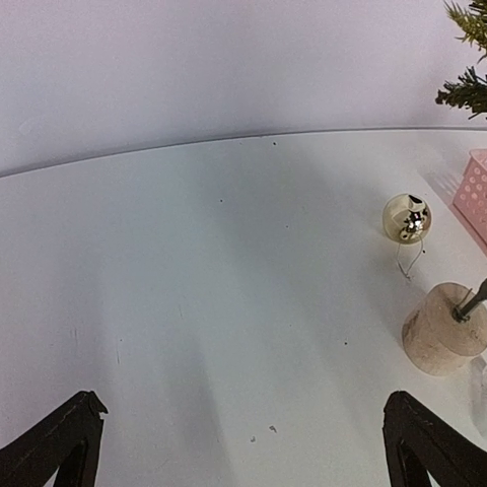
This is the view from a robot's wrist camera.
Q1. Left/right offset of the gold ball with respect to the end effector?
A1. 0.172 m to the right

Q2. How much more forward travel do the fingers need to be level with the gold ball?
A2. roughly 0.259 m

